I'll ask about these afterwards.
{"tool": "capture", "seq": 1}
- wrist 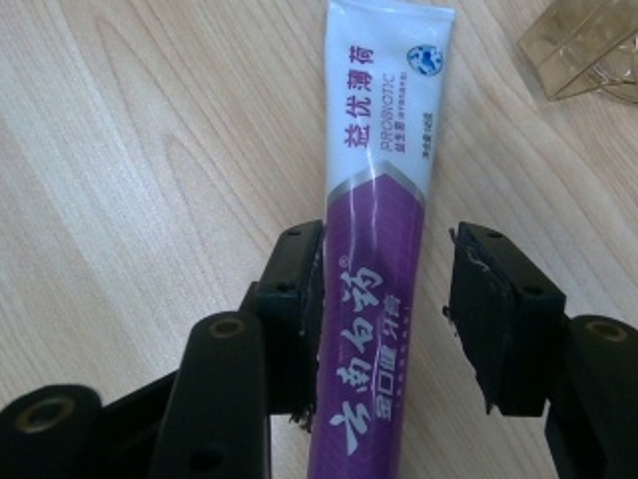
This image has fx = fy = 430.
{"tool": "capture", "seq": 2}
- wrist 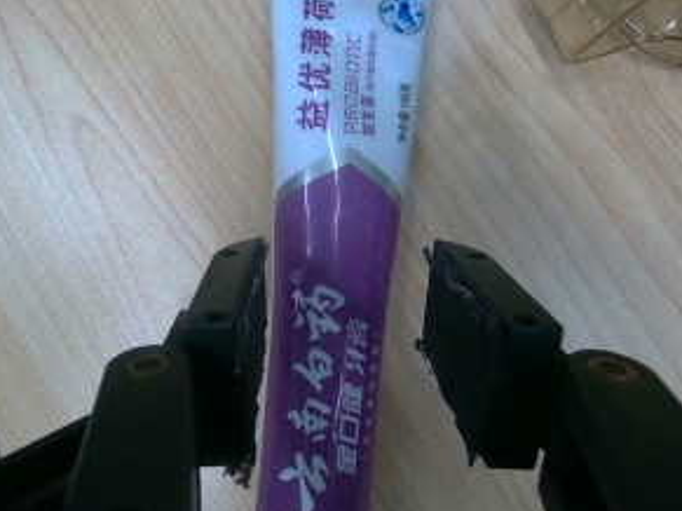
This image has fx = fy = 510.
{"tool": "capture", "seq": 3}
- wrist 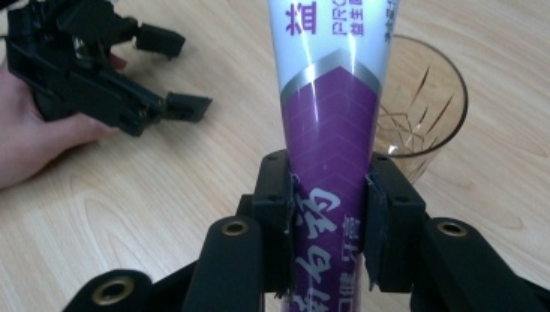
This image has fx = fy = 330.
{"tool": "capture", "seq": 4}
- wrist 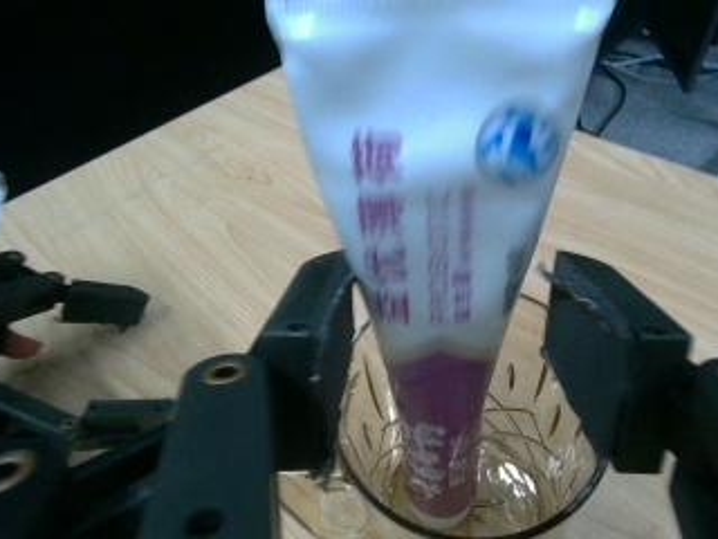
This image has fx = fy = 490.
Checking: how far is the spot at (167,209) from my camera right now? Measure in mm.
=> ~384 millimetres
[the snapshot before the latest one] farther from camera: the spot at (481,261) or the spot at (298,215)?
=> the spot at (298,215)
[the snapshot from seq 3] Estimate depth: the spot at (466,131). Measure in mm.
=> ~258 millimetres
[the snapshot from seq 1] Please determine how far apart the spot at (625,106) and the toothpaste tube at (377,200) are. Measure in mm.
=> ~107 millimetres
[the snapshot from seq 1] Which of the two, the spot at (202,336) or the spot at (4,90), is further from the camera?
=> the spot at (4,90)
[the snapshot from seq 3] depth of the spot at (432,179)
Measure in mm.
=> ~244 millimetres
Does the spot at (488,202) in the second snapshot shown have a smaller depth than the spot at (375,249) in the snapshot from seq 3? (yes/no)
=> no
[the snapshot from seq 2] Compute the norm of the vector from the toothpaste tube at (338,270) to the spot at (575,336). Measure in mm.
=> ~79 millimetres
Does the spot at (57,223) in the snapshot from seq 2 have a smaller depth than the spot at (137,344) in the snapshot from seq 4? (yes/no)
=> yes
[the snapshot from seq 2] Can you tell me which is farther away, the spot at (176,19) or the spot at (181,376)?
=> the spot at (176,19)
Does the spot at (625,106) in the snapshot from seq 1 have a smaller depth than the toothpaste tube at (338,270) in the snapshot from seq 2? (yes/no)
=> no
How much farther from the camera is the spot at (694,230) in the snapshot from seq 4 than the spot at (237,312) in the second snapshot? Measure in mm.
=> 212 millimetres
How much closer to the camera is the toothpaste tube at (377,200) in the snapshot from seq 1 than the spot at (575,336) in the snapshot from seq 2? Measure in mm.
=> 21 millimetres
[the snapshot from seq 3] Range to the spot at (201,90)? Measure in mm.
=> ~309 millimetres
